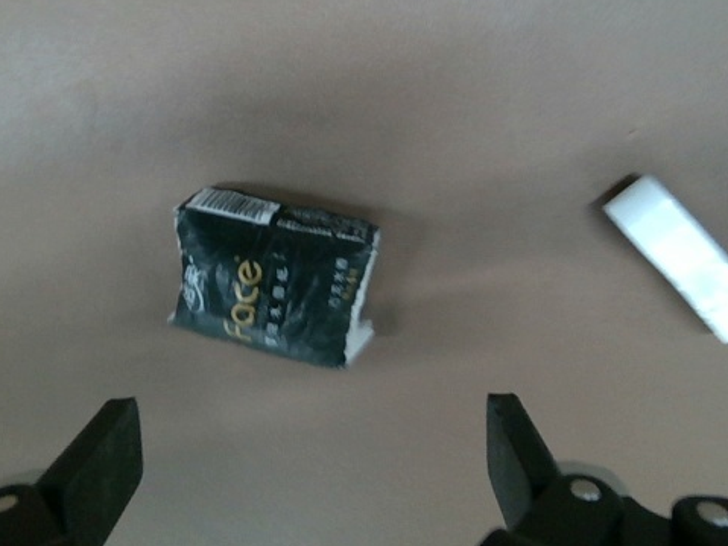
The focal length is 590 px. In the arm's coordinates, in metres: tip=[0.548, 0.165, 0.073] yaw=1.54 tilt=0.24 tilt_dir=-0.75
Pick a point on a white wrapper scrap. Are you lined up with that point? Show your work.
White wrapper scrap: pixel (692, 257)
Spot straight below the gripper: (342, 320)
Gap right in the image ≈ 0.118 m
Gap up in the image ≈ 0.025 m
Image right, in the arm's axes = (cos(yaw), sin(yaw)) = (cos(1.54), sin(1.54)) = (0.031, 1.000)
Image up, in the arm's axes = (-sin(yaw), cos(yaw)) = (-1.000, 0.031)
Move = gap right × image right + gap up × image up = 0.118 × (0.031, 1.000) + 0.025 × (-1.000, 0.031) = (-0.021, 0.119) m
Target = tip + move = (0.548, 0.165) + (-0.021, 0.119) = (0.527, 0.284) m
Distance to move = √((-0.021)² + 0.119²) = 0.121 m
Lined up (within 0.02 m)? 0.121 ≥ 0.02, so no
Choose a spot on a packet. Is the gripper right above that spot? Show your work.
Packet: pixel (275, 277)
Spot straight below the gripper: (342, 320)
Gap right in the image ≈ -0.023 m
Gap up in the image ≈ 0.015 m
Image right, in the arm's axes = (cos(yaw), sin(yaw)) = (cos(1.54), sin(1.54)) = (0.031, 1.000)
Image up, in the arm's axes = (-sin(yaw), cos(yaw)) = (-1.000, 0.031)
Move = gap right × image right + gap up × image up = -0.023 × (0.031, 1.000) + 0.015 × (-1.000, 0.031) = (-0.016, -0.023) m
Target = tip + move = (0.548, 0.165) + (-0.016, -0.023) = (0.532, 0.142) m
Distance to move = √((-0.016)² + (-0.023)²) = 0.028 m
Lined up (within 0.02 m)? 0.028 ≥ 0.02, so no
